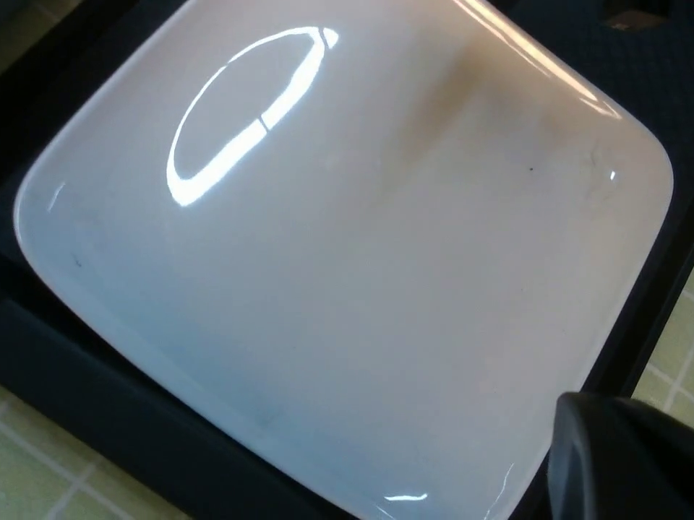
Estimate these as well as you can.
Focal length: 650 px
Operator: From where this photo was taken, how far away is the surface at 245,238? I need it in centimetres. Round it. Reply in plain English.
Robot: The surface at 245,238 sits about 28 centimeters away.
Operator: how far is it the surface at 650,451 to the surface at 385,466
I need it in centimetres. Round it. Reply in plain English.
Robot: 18 centimeters or so.
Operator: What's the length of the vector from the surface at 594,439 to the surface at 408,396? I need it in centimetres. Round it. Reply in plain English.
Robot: Approximately 18 centimeters.
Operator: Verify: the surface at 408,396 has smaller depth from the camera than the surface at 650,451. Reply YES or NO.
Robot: NO
